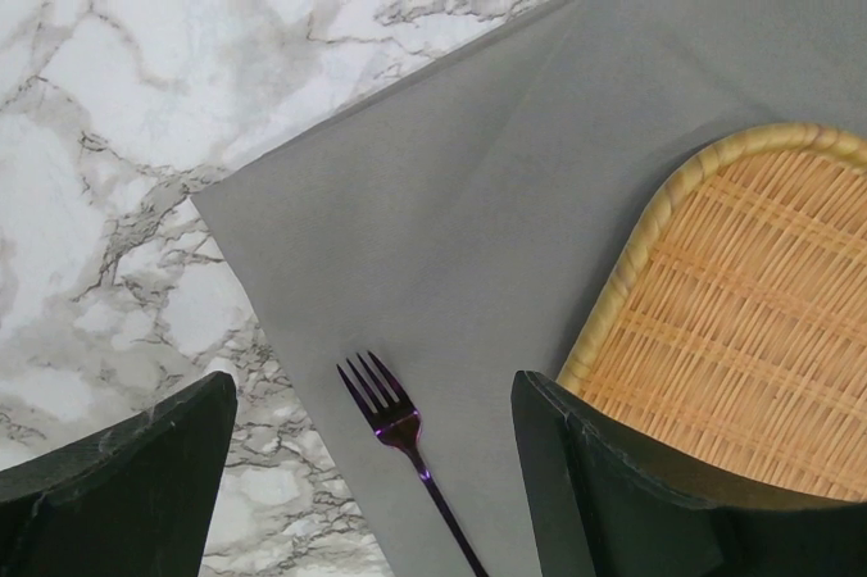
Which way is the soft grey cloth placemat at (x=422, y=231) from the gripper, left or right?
right
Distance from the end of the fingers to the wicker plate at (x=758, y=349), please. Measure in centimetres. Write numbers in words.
twenty centimetres
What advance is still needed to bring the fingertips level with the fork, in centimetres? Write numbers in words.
six centimetres
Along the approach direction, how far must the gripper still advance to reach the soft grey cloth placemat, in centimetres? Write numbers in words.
eleven centimetres
